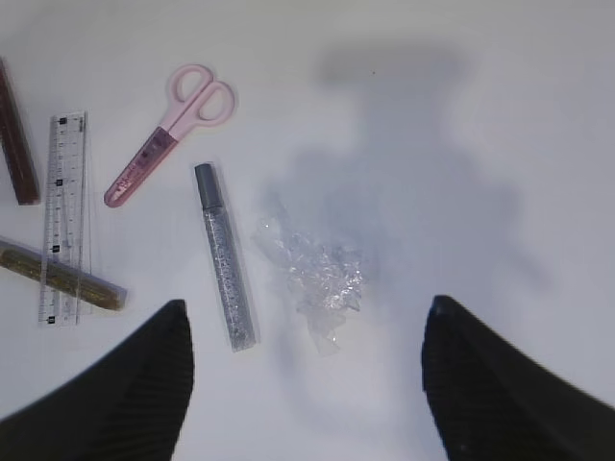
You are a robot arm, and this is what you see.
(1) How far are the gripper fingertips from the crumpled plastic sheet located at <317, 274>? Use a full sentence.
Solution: The distance from the fingertips to the crumpled plastic sheet located at <317, 274> is 0.197 m.
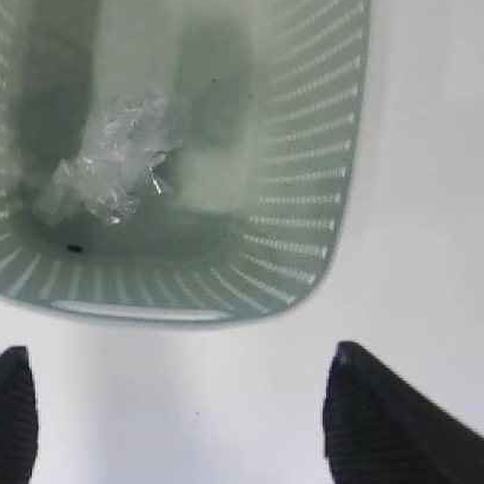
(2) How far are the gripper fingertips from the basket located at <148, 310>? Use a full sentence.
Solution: The distance from the fingertips to the basket located at <148, 310> is 0.114 m.
